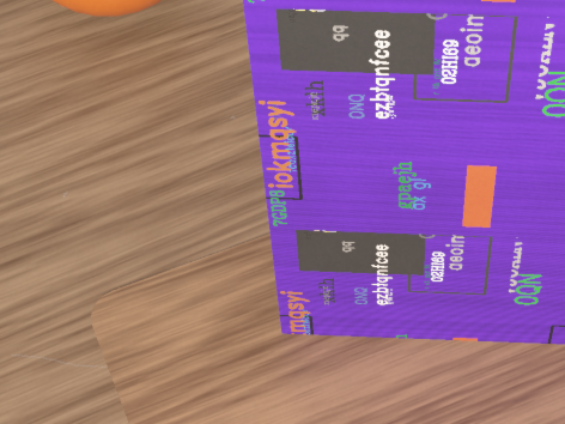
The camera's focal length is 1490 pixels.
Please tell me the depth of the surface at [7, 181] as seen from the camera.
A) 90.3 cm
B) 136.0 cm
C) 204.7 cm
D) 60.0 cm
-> D) 60.0 cm
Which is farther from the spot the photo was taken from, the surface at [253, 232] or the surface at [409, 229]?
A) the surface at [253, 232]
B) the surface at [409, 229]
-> A) the surface at [253, 232]
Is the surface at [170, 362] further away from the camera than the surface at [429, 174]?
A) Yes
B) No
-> A) Yes
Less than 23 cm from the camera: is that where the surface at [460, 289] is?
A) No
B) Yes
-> A) No
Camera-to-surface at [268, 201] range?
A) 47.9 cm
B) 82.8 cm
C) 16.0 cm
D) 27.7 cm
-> A) 47.9 cm
